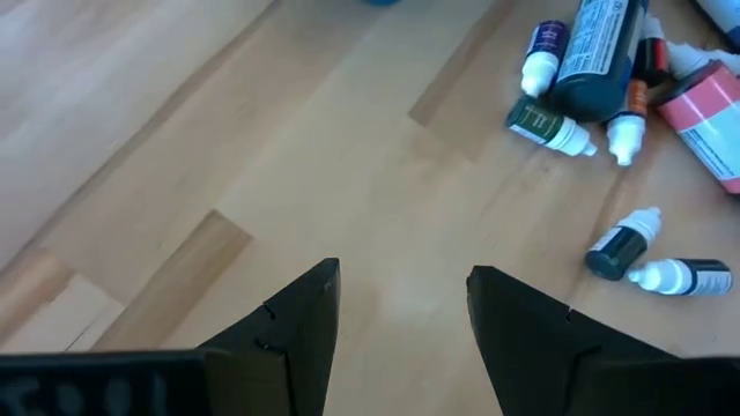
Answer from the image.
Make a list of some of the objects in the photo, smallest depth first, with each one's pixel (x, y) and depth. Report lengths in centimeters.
small dropper bottle: [611, 257]; 17.9 cm
small dropper bottle: [665, 276]; 18.2 cm
large dark bottle: [596, 71]; 18.3 cm
small dropper bottle: [528, 118]; 19.1 cm
pink bottle: [703, 108]; 19.8 cm
small dropper bottle: [626, 131]; 20.0 cm
small dropper bottle: [546, 51]; 20.0 cm
small dropper bottle: [651, 61]; 21.1 cm

